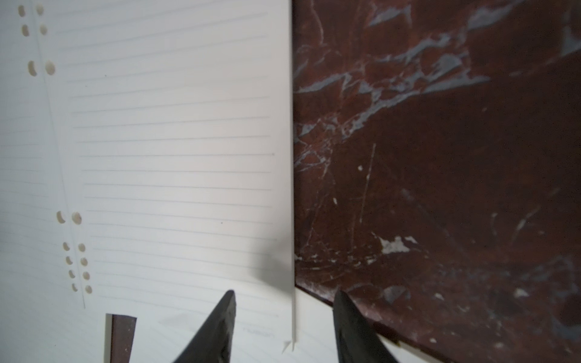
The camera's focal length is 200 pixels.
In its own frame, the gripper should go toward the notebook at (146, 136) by 79 millimeters left and 58 millimeters up.
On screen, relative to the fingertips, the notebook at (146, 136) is higher.
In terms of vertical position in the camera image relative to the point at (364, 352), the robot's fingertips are further up.
